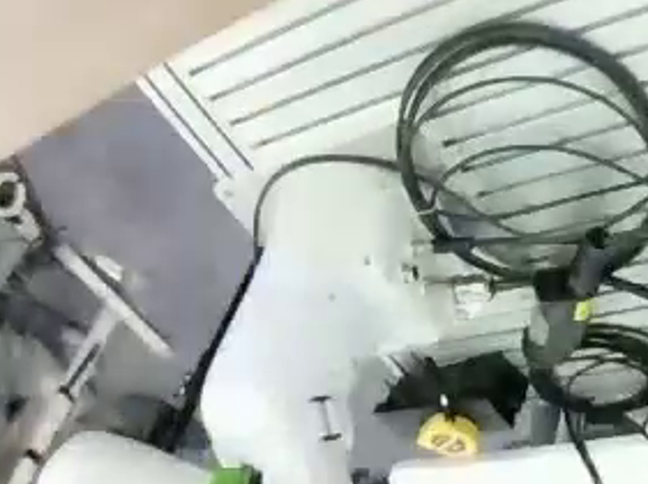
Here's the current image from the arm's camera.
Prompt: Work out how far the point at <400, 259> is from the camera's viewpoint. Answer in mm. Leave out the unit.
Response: 680

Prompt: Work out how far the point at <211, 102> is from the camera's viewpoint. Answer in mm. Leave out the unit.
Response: 739

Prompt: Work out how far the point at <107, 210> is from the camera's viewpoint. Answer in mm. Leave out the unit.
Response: 2249

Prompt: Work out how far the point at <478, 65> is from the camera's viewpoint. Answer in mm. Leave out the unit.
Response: 607

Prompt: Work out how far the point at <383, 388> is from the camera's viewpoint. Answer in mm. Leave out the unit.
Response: 964

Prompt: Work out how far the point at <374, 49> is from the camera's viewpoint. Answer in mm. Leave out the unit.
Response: 632

